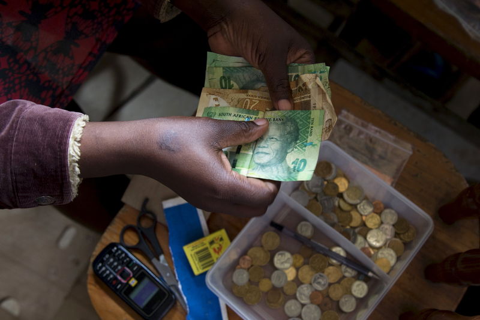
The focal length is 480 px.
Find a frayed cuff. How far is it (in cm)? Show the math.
Pixel: (75, 153)
Edges: (72, 198), (79, 116)
Size in pixels = sqrt((79 - 72)^2 + (198 - 116)^2) = 82 px
Actual size ≈ 7.2 cm
Depth = focal length * actual size / size in pixels = 480 * 7.2 / 82 = 42.1 cm
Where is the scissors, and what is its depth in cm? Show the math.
Pixel: (157, 250)
Edges: (137, 217), (186, 311)
Size in pixels = sqrt((186 - 137)^2 + (311 - 217)^2) = 106 px
Actual size ≈ 11.8 cm
Depth = focal length * actual size / size in pixels = 480 * 11.8 / 106 = 53.4 cm
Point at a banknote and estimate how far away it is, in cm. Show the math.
Pixel: (262, 101)
Edges: (200, 96), (330, 102)
Size in pixels = sqrt((330 - 200)^2 + (102 - 96)^2) = 130 px
Actual size ≈ 14.3 cm
Depth = focal length * actual size / size in pixels = 480 * 14.3 / 130 = 52.8 cm
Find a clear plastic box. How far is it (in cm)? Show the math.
Pixel: (323, 236)
Edges: (206, 280), (415, 206)
Size in pixels = sqrt((415 - 206)^2 + (280 - 206)^2) = 222 px
Actual size ≈ 24.9 cm
Depth = focal length * actual size / size in pixels = 480 * 24.9 / 222 = 53.8 cm
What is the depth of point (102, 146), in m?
0.43
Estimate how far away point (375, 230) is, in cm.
54.8
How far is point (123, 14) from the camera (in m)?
0.58
